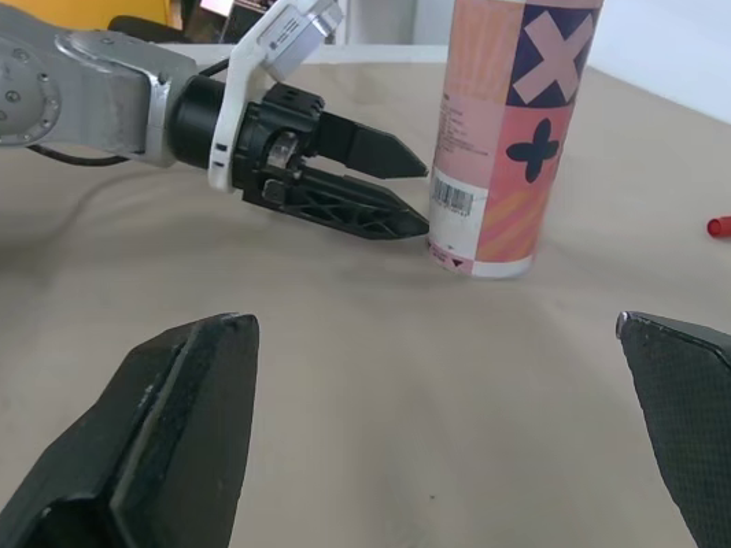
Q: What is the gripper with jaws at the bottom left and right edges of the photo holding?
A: It is not holding anything.
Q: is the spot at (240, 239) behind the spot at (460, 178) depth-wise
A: Yes
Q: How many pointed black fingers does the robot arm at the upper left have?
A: Two
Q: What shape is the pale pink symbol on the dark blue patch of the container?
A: An X
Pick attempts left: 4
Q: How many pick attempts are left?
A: There are 4 pick attempts left.
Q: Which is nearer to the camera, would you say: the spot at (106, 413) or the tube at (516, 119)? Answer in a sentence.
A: Of the spot at (106, 413) and the tube at (516, 119), the lower depth value goes to the spot at (106, 413).
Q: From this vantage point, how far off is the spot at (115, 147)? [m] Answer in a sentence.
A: The depth of the spot at (115, 147) is 0.287 m.
